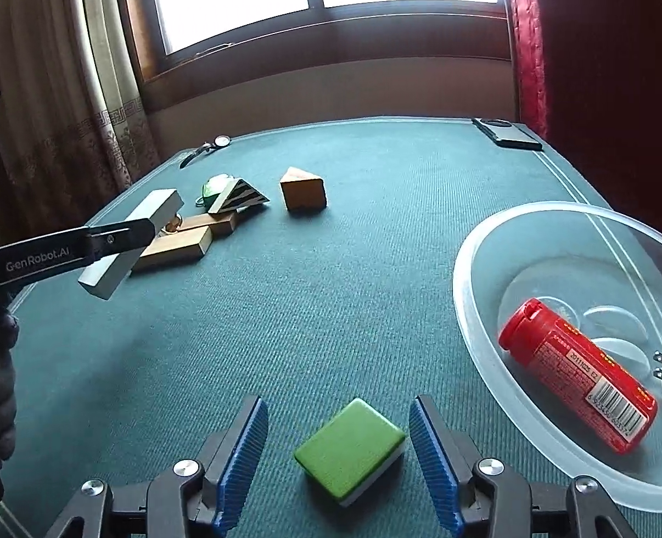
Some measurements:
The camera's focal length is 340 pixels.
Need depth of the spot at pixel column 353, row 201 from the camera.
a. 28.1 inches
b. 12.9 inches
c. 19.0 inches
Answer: b.
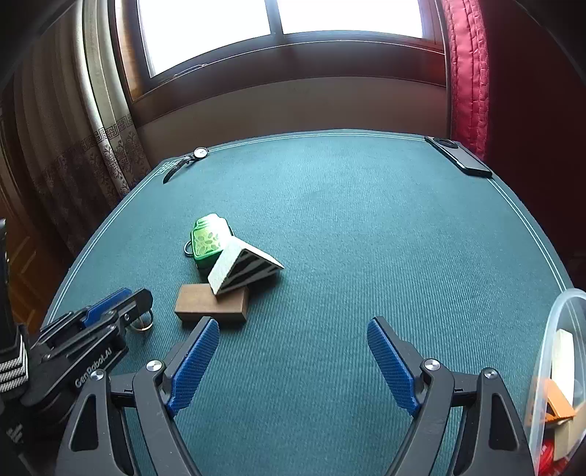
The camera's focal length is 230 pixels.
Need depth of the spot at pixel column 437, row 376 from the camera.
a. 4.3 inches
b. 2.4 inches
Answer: b.
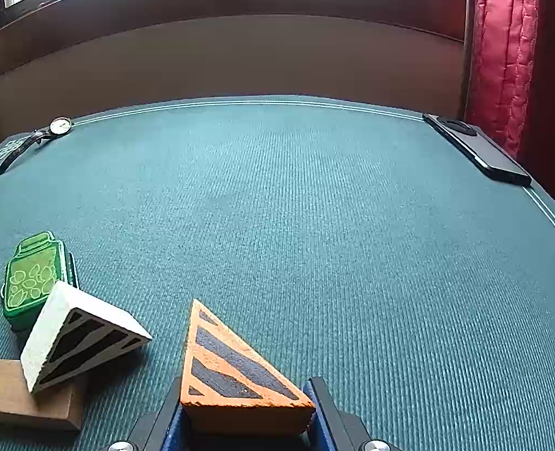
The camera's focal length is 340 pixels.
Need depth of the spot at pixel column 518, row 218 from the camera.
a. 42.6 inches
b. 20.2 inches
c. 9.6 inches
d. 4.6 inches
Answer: c.
